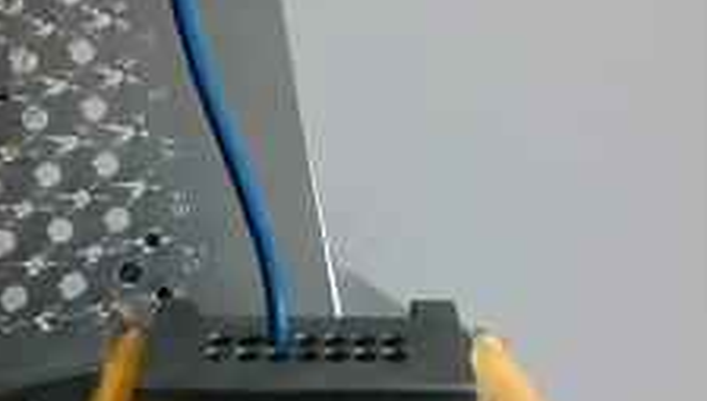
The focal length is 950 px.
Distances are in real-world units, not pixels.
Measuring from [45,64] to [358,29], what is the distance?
0.117 m

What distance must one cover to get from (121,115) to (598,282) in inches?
8.10

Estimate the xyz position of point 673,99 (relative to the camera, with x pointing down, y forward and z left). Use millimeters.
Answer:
(-41, 405, -132)

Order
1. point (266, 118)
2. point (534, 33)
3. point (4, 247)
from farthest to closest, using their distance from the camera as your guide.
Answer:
point (534, 33)
point (266, 118)
point (4, 247)

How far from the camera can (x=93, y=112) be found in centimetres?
32.9

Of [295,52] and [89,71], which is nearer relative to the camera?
[89,71]

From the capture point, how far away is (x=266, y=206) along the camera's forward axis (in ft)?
1.124

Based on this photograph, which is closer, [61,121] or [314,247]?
[61,121]

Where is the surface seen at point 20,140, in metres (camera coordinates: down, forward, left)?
(-0.021, 0.321, 0.114)

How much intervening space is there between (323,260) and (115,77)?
99 millimetres

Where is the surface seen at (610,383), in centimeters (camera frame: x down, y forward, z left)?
(7.7, 40.7, -10.8)

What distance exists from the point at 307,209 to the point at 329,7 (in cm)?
7.8

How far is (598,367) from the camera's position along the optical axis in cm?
40.4

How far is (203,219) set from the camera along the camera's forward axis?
33.7cm

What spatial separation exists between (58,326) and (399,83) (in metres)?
0.157

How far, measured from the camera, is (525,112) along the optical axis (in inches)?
15.23

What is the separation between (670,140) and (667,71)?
1.12 inches

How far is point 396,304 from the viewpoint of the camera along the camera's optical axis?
14.69 inches

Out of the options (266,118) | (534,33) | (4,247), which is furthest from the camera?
(534,33)

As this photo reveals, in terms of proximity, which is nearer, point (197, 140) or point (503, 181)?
point (197, 140)

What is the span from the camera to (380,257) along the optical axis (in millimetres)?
374

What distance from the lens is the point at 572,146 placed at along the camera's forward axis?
0.393 m

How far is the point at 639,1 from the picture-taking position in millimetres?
398
